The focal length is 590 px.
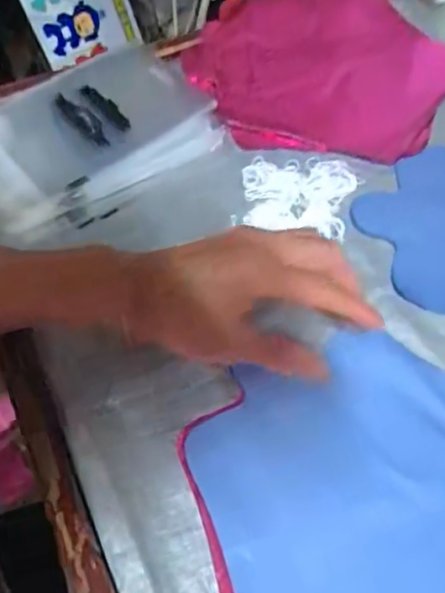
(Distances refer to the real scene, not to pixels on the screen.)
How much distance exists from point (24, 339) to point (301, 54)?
1.285ft

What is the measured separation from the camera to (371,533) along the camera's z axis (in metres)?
0.363

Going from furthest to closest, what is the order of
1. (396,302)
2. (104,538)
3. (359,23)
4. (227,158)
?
1. (359,23)
2. (227,158)
3. (396,302)
4. (104,538)

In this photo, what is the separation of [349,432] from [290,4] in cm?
43.7

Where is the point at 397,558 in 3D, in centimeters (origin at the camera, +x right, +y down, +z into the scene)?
(10.8, 16.1, 35.3)

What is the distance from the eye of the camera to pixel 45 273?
0.344 m

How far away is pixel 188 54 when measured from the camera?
0.574 m

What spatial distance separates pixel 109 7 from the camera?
45.38 inches

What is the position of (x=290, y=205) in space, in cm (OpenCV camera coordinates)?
(5.5, -7.3, 48.1)

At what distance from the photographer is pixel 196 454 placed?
37.5 centimetres

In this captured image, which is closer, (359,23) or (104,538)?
(104,538)

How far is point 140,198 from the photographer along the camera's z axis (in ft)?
1.623

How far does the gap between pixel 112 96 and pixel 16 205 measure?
5.81 inches

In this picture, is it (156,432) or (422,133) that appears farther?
(422,133)

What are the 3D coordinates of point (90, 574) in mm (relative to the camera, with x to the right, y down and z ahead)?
(-74, 156, 325)

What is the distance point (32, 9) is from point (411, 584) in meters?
1.084

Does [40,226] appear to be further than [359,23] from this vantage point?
No

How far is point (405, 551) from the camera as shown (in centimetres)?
35.5

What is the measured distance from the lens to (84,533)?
1.105ft

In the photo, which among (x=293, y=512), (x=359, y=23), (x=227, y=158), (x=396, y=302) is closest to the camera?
(x=293, y=512)

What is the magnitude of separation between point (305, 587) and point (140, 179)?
33.0 centimetres

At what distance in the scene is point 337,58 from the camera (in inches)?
23.17

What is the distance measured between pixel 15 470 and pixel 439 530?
78.0 cm
